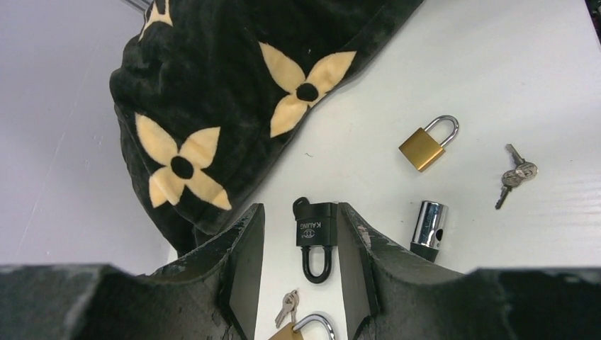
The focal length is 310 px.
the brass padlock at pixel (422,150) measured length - 59 mm
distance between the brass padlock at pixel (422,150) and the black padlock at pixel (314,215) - 138 mm
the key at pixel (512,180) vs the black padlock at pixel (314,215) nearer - the key
